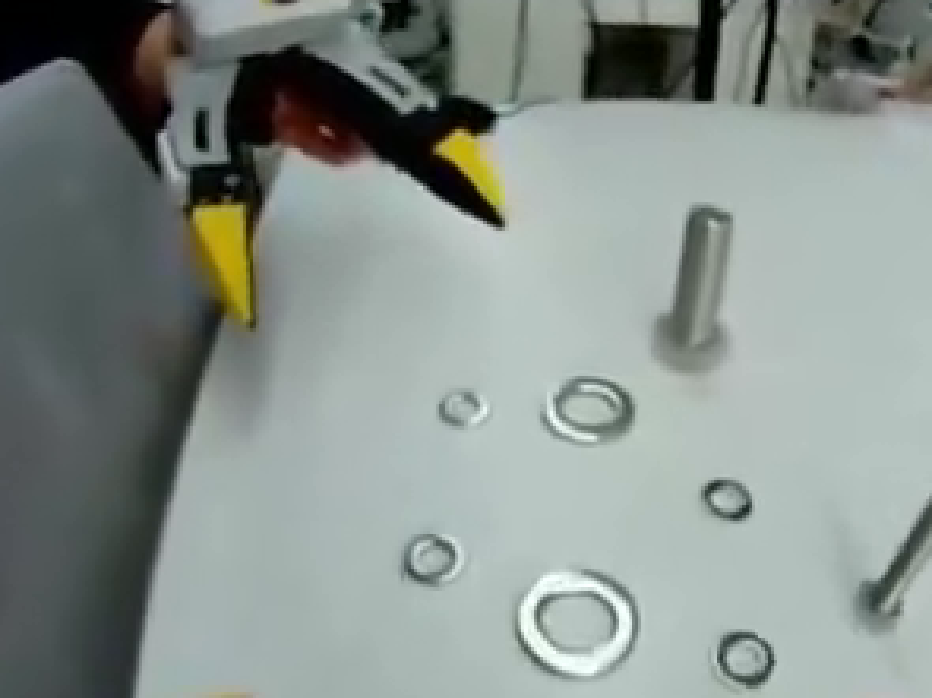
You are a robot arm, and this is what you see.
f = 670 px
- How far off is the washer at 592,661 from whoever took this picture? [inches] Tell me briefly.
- The distance from the camera to the washer at 592,661 is 7.2 inches.
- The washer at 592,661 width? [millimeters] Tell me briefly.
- Edge to edge, the washer at 592,661 spans 35 millimeters.
